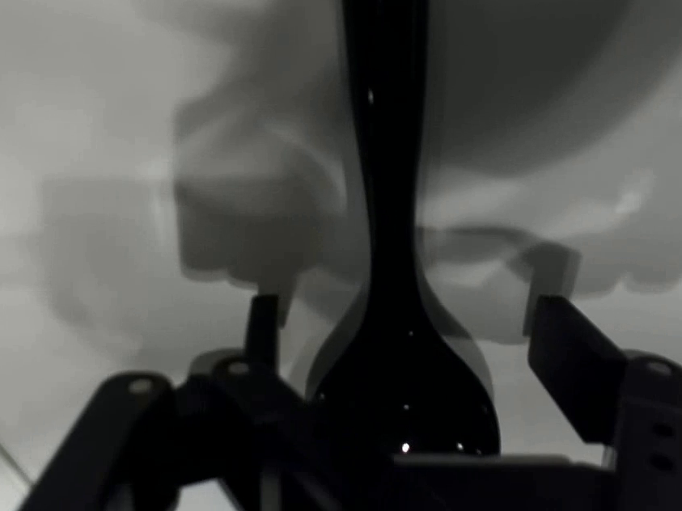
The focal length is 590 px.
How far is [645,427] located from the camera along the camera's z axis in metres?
0.098

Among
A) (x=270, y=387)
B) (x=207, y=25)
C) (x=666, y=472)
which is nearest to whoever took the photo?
(x=666, y=472)

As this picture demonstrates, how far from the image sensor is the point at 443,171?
0.525 ft

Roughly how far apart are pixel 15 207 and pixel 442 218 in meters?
0.118

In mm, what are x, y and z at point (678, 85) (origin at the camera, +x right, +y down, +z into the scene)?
(83, -42, 154)

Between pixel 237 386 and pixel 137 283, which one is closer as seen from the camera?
pixel 237 386

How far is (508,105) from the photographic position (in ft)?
0.505

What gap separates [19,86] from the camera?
0.145 metres

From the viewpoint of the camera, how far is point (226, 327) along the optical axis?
17.5 cm

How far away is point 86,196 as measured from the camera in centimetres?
15.7

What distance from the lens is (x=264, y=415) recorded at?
98 mm

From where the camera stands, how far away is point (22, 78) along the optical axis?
14.5 centimetres

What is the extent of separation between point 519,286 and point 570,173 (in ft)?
0.113

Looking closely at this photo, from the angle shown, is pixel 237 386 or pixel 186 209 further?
pixel 186 209

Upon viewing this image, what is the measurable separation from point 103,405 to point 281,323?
7.6 centimetres

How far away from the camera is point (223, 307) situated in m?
0.173

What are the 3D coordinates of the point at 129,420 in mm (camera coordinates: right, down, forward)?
(-37, 29, 100)

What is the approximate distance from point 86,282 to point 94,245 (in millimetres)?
12

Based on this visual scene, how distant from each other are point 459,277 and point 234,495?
0.089m

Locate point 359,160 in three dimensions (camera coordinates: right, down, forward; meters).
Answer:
(0.005, -0.025, 0.157)

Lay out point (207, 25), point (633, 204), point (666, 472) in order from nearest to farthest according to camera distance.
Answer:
point (666, 472) < point (207, 25) < point (633, 204)

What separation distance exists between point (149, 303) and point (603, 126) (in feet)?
0.435

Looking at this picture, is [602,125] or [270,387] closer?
[270,387]
